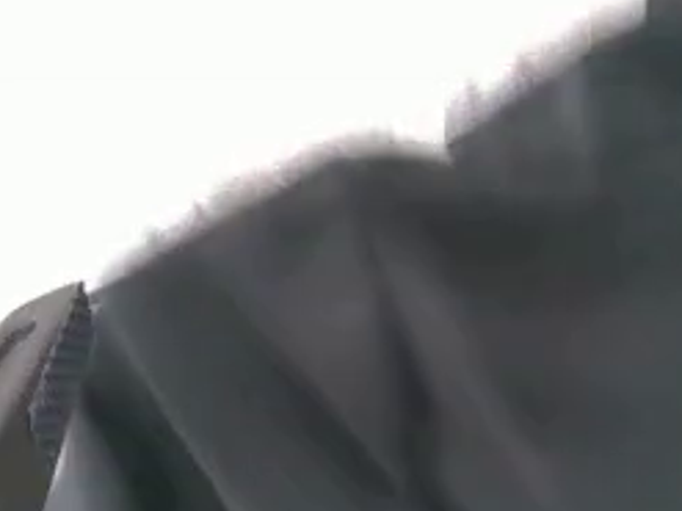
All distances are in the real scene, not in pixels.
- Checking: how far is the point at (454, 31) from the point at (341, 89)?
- 0.23 metres
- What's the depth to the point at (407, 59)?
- 1.68 metres
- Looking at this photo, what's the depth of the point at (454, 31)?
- 1.64 metres
